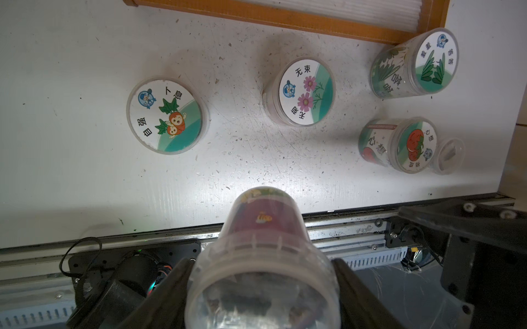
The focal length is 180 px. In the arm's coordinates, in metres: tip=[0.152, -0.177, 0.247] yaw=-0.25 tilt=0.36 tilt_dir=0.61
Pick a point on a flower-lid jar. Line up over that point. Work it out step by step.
Flower-lid jar: at (305, 92)
Spot straight below the gripper: (263, 268)
Error right in the picture ≈ 0.094 m
Error up in the picture ≈ 0.106 m
Picture right, in the arm's axes = (cos(yaw), sin(yaw)) = (cos(-0.25), sin(-0.25)) = (0.969, -0.247)
Picture up, in the arm's axes = (-sin(yaw), cos(yaw)) = (0.247, 0.969)
Move = error right × picture right + error up × picture up = 0.094 × (0.969, -0.247) + 0.106 × (0.247, 0.969) = (0.117, 0.079) m
New position = tip + move = (0.152, -0.177) + (0.117, 0.079) = (0.269, -0.098) m
Distance to move = √(0.117² + 0.079²) = 0.141 m
Lined up to begin with (within 0.02 m)? 0.141 ≥ 0.02, so no
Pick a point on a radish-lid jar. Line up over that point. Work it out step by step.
Radish-lid jar: at (167, 115)
Spot straight below the gripper: (263, 268)
Error right in the picture ≈ -0.075 m
Error up in the picture ≈ 0.079 m
Picture right, in the arm's axes = (cos(yaw), sin(yaw)) = (cos(-0.25), sin(-0.25)) = (0.969, -0.247)
Picture up, in the arm's axes = (-sin(yaw), cos(yaw)) = (0.247, 0.969)
Move = error right × picture right + error up × picture up = -0.075 × (0.969, -0.247) + 0.079 × (0.247, 0.969) = (-0.053, 0.095) m
New position = tip + move = (0.152, -0.177) + (-0.053, 0.095) = (0.099, -0.082) m
Distance to move = √((-0.053)² + 0.095²) = 0.109 m
Lined up to begin with (within 0.02 m)? 0.109 ≥ 0.02, so no
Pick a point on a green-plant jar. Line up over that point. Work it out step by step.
Green-plant jar: at (413, 62)
Spot straight below the gripper: (263, 268)
Error right in the picture ≈ 0.258 m
Error up in the picture ≈ 0.149 m
Picture right, in the arm's axes = (cos(yaw), sin(yaw)) = (cos(-0.25), sin(-0.25)) = (0.969, -0.247)
Picture up, in the arm's axes = (-sin(yaw), cos(yaw)) = (0.247, 0.969)
Move = error right × picture right + error up × picture up = 0.258 × (0.969, -0.247) + 0.149 × (0.247, 0.969) = (0.287, 0.081) m
New position = tip + move = (0.152, -0.177) + (0.287, 0.081) = (0.439, -0.096) m
Distance to move = √(0.287² + 0.081²) = 0.298 m
Lined up to begin with (within 0.02 m)? 0.298 ≥ 0.02, so no
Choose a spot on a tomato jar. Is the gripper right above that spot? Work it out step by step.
Tomato jar: at (399, 145)
Spot straight below the gripper: (263, 268)
Error right in the picture ≈ 0.249 m
Error up in the picture ≈ 0.038 m
Picture right, in the arm's axes = (cos(yaw), sin(yaw)) = (cos(-0.25), sin(-0.25)) = (0.969, -0.247)
Picture up, in the arm's axes = (-sin(yaw), cos(yaw)) = (0.247, 0.969)
Move = error right × picture right + error up × picture up = 0.249 × (0.969, -0.247) + 0.038 × (0.247, 0.969) = (0.251, -0.025) m
New position = tip + move = (0.152, -0.177) + (0.251, -0.025) = (0.403, -0.202) m
Distance to move = √(0.251² + (-0.025)²) = 0.252 m
Lined up (within 0.02 m)? 0.252 ≥ 0.02, so no
